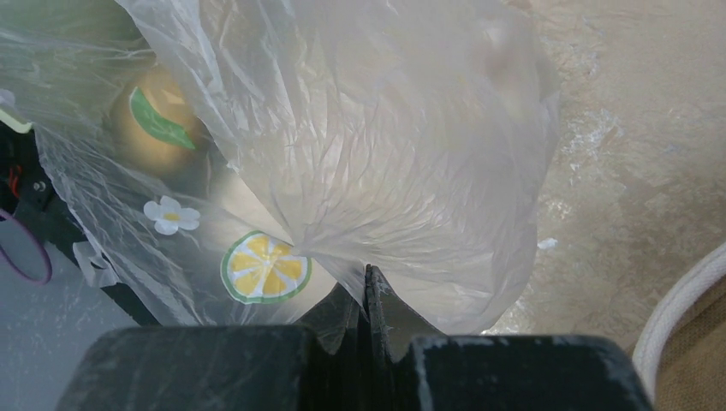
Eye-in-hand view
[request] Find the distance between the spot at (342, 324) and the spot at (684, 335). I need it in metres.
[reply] About 0.333 metres.
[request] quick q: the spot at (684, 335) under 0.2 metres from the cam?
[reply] no
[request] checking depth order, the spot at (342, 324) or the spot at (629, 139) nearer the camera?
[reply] The nearer one is the spot at (342, 324).
